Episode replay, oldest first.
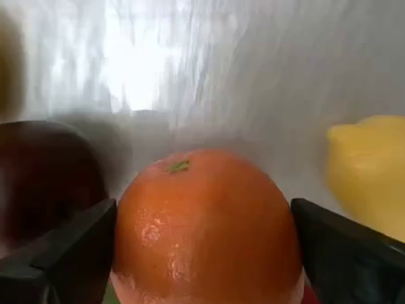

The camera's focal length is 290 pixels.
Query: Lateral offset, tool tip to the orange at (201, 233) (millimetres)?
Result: 4 to the left
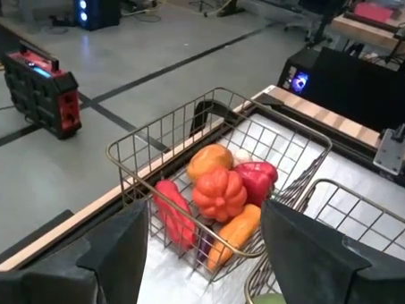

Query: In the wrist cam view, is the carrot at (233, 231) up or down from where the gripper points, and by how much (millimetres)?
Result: 171 down
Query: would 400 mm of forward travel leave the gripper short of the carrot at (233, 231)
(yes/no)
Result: No
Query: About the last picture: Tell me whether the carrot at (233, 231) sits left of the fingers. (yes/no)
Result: No
